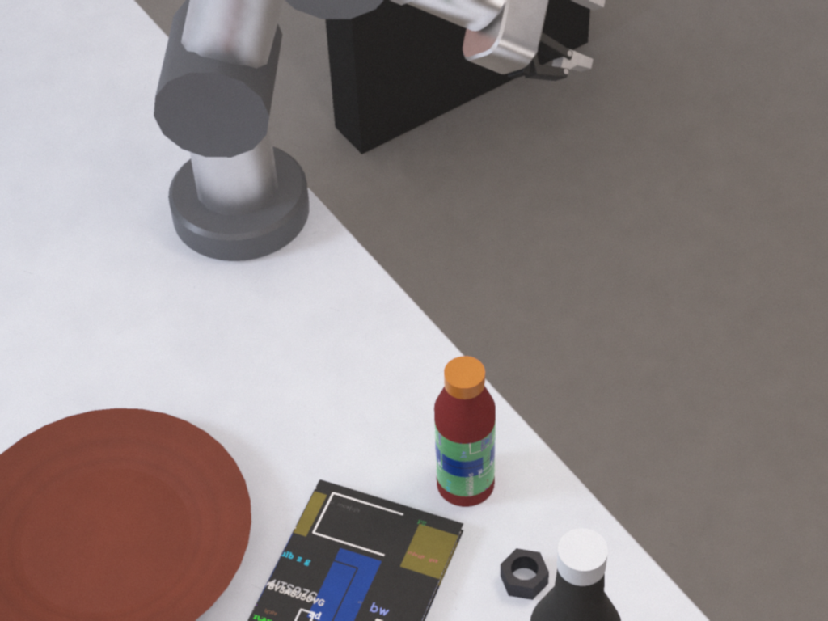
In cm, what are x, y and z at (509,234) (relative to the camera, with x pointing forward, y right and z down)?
(243.3, 14.1, -11.2)

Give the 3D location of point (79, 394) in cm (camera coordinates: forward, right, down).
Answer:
(136.8, -27.9, 7.0)

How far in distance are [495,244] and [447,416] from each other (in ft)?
4.04

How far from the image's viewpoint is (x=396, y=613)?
3.973ft

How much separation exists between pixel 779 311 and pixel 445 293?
473 mm

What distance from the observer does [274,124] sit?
102.54 inches

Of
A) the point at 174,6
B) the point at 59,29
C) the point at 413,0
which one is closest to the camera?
the point at 413,0

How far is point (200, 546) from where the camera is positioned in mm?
1258

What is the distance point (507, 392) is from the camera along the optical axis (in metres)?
2.24

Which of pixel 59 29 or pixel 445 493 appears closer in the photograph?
pixel 445 493

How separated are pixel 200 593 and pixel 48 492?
6.54 inches

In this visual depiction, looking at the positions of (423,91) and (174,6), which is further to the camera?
(174,6)

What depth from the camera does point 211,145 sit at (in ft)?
4.47

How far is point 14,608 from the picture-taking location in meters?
1.22

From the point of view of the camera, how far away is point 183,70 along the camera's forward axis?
51.59 inches

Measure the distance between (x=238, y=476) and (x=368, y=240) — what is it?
117.6 centimetres

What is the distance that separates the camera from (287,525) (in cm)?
127.7
